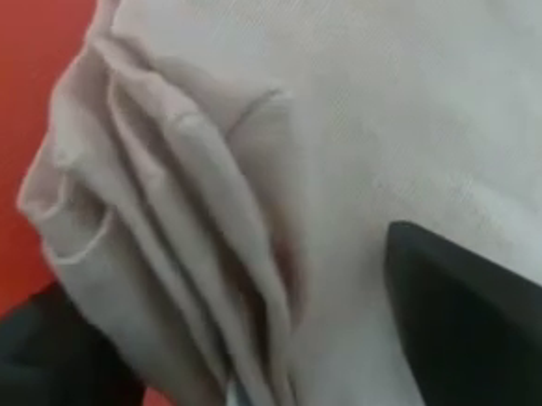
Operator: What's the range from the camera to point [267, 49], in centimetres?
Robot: Its depth is about 10.1 cm.
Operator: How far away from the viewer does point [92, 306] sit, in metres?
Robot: Depth: 0.076 m.
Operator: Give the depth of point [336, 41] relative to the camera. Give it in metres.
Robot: Close to 0.104 m.
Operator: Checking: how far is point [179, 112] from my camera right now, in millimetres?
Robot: It's about 92 mm away.
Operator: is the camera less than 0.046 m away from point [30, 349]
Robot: Nope
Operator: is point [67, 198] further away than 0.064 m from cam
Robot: Yep
